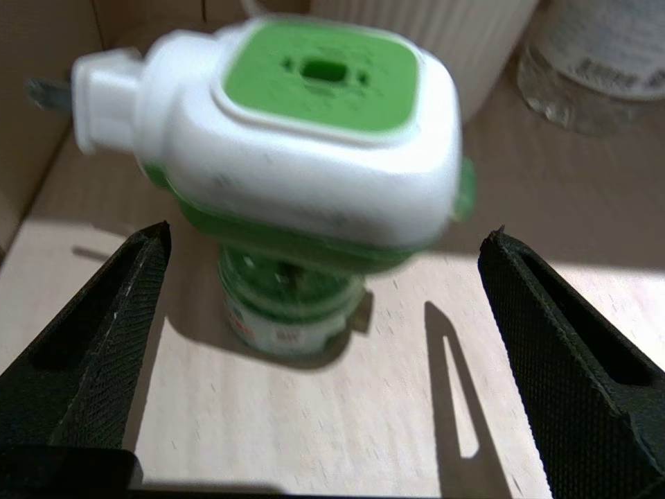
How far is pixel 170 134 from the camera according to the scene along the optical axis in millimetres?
82

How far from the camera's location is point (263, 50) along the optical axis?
8.9cm

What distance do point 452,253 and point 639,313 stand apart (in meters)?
0.071

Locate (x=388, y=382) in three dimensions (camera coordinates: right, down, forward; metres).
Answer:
(0.017, 0.042, 0.142)

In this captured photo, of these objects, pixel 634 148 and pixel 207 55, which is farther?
pixel 634 148

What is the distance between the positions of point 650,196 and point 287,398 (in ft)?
0.635

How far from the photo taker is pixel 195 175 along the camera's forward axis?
8.1 cm

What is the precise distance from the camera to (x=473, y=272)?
176mm

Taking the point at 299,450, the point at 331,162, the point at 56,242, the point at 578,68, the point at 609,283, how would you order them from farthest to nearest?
the point at 578,68, the point at 609,283, the point at 56,242, the point at 299,450, the point at 331,162

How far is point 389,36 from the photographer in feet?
0.324

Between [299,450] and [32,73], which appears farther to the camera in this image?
[32,73]

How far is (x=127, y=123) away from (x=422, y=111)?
0.058 metres

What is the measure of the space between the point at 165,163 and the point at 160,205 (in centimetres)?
8.7

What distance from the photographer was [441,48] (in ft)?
0.579

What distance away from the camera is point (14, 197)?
0.479 feet

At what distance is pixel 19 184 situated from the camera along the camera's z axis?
14.8 centimetres

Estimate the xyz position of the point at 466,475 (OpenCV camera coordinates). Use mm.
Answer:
(38, 64, 130)
